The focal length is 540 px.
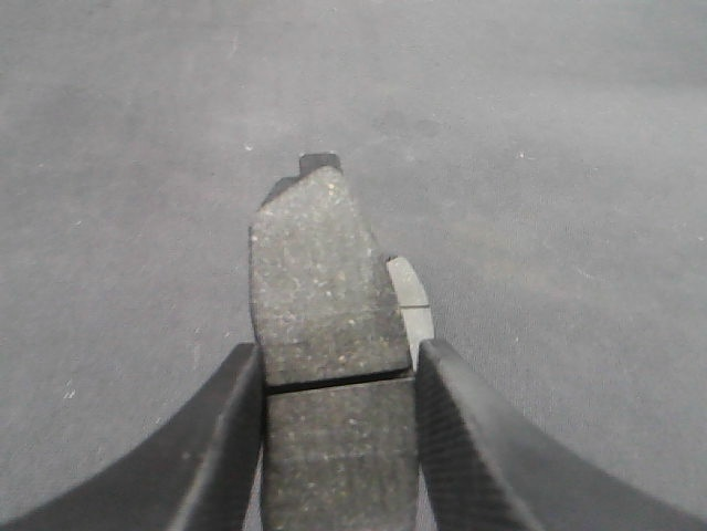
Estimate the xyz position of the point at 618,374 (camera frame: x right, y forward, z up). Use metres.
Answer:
(0.201, 0.399, -0.096)

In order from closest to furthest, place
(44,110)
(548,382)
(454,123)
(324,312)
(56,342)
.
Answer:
(324,312) → (56,342) → (548,382) → (44,110) → (454,123)

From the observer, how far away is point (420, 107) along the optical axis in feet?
1.932

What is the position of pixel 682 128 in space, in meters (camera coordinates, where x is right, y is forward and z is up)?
(0.392, 0.631, 0.130)

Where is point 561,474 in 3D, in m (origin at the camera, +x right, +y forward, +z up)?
(0.028, 0.070, -0.030)

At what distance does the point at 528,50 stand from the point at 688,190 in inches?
10.66

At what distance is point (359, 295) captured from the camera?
0.119 m

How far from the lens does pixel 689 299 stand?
0.457 meters

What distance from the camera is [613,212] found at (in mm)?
516

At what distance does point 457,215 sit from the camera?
486 mm

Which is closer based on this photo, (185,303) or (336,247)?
(336,247)

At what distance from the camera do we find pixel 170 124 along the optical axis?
516mm

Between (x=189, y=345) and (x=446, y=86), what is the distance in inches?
16.47

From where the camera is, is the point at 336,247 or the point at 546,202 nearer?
the point at 336,247

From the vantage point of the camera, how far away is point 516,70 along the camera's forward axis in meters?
0.667

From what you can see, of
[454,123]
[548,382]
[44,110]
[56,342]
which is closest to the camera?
[56,342]

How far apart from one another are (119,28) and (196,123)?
0.188m

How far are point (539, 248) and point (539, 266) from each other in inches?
0.82

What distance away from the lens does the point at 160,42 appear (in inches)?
23.84

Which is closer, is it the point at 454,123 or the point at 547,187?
the point at 547,187

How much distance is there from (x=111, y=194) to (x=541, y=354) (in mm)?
359

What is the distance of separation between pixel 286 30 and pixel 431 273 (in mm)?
383

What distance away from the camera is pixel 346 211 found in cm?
12.5
